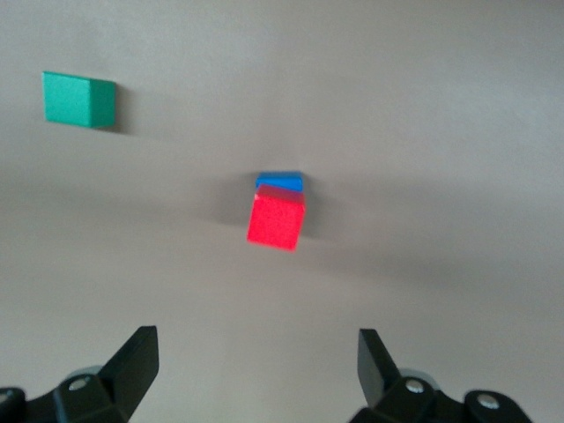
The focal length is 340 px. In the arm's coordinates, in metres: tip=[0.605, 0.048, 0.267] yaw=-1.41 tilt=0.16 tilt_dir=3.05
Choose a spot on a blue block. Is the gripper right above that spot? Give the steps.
Blue block: pixel (283, 180)
Where the gripper would land: (278, 226)
Error right in the image ≈ 0.004 m
Error up in the image ≈ 0.037 m
Image right, in the arm's axes = (cos(yaw), sin(yaw)) = (cos(-1.41), sin(-1.41)) = (0.160, -0.987)
Image up, in the arm's axes = (-sin(yaw), cos(yaw)) = (0.987, 0.160)
Move = error right * image right + error up * image up = 0.004 * (0.160, -0.987) + 0.037 * (0.987, 0.160) = (0.037, 0.002) m
Goal = tip + move = (0.605, 0.048) + (0.037, 0.002) = (0.642, 0.050) m
Distance to move = sqrt(0.037^2 + 0.002^2) = 0.037 m
Lined up (within 0.02 m)? 0.037 >= 0.02, so no
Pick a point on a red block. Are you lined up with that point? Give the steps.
Red block: pixel (278, 207)
Where the gripper would land: (278, 226)
Error right in the image ≈ 0.001 m
Error up in the image ≈ 0.019 m
Image right, in the arm's axes = (cos(yaw), sin(yaw)) = (cos(-1.41), sin(-1.41)) = (0.160, -0.987)
Image up, in the arm's axes = (-sin(yaw), cos(yaw)) = (0.987, 0.160)
Move = error right * image right + error up * image up = 0.001 * (0.160, -0.987) + 0.019 * (0.987, 0.160) = (0.019, 0.002) m
Goal = tip + move = (0.605, 0.048) + (0.019, 0.002) = (0.624, 0.050) m
Distance to move = sqrt(0.019^2 + 0.002^2) = 0.019 m
Lined up (within 0.02 m)? 0.019 < 0.02, so yes
